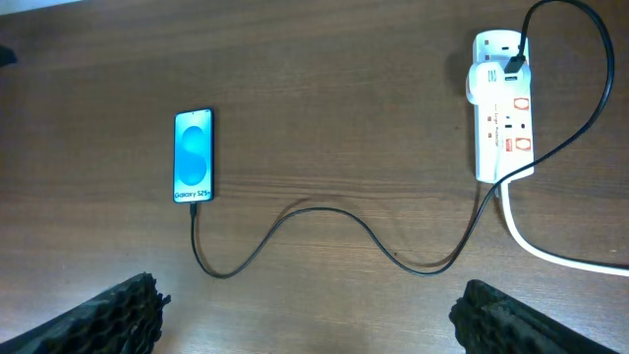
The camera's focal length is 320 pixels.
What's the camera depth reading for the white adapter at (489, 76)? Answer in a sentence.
The distance between the lens and the white adapter at (489, 76) is 15.6 inches.
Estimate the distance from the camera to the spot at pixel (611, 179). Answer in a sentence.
The estimated depth of the spot at pixel (611, 179) from the camera is 15.7 inches.
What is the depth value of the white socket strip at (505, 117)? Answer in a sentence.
The camera sees the white socket strip at (505, 117) at a depth of 16.4 inches.
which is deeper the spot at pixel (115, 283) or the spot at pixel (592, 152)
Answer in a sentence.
Ranking the spot at pixel (115, 283) and the spot at pixel (592, 152) by depth, the farther comes out as the spot at pixel (115, 283).
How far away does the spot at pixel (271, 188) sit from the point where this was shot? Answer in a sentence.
Measured from the camera, the spot at pixel (271, 188) is 19.9 inches away.
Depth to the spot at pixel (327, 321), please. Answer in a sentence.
From where the picture was taken, the spot at pixel (327, 321) is about 17.9 inches away.
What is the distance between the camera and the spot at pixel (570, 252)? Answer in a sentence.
The spot at pixel (570, 252) lies at roughly 15.6 inches from the camera.
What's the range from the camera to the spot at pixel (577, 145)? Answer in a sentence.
The spot at pixel (577, 145) lies at roughly 16.3 inches from the camera.
